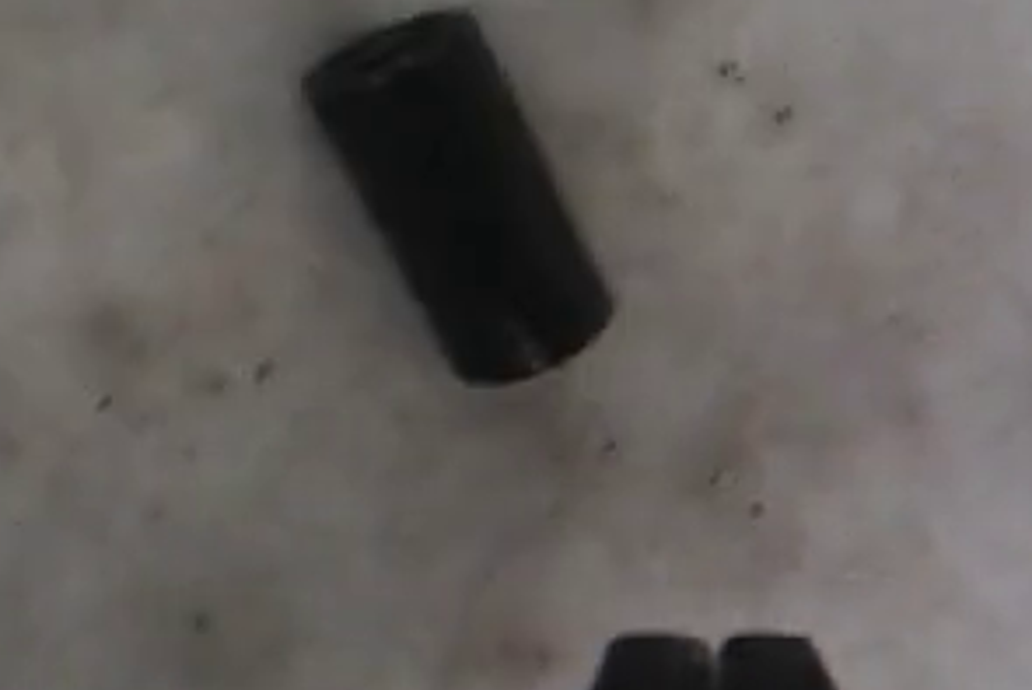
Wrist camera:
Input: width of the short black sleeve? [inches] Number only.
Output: 0.7
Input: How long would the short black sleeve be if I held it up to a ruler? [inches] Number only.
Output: 1.4
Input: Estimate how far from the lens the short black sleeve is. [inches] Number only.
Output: 6.2
